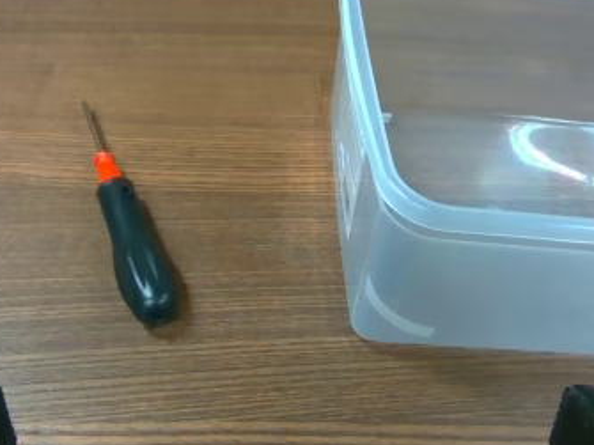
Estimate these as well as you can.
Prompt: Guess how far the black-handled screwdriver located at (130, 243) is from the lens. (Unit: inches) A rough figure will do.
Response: 10 inches

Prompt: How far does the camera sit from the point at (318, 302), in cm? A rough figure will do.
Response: 26 centimeters

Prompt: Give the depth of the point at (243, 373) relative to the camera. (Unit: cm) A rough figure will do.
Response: 23 centimeters

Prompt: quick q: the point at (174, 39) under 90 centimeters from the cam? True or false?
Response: true

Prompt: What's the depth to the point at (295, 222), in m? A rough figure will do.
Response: 0.29 meters

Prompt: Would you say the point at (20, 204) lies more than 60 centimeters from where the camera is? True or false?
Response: false

